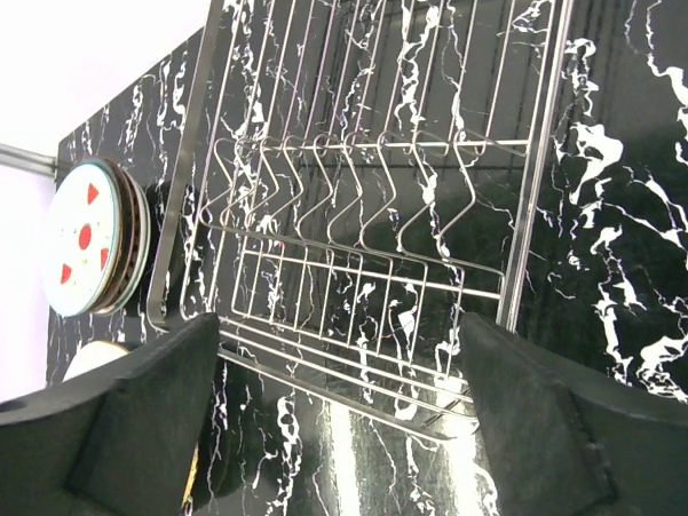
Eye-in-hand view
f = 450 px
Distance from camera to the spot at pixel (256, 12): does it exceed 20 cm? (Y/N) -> Y
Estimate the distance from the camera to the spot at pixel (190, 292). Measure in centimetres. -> Somewhere near 54.5 cm.
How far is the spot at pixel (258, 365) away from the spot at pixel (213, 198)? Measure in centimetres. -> Around 21.5 cm.
